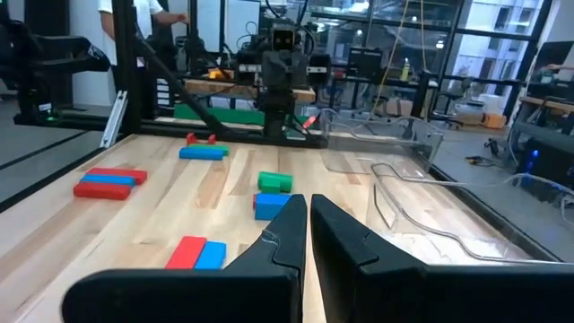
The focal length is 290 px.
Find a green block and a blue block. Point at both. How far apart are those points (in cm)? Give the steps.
Green block: pixel (267, 176), depth ≈ 46.1 cm
Blue block: pixel (212, 257), depth ≈ 32.3 cm
Difference across the image ≈ 9.8 cm
Depth difference = 46.1 − 32.3 = 13.8 cm
Total distance = √(difference across the image² + depth difference²) = √(9.8² + 13.8²) = 16.9 cm
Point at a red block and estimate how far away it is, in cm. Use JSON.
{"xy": [190, 247], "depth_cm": 33.4}
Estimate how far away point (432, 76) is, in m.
3.970
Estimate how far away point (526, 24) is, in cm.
427.8
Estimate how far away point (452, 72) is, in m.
4.571
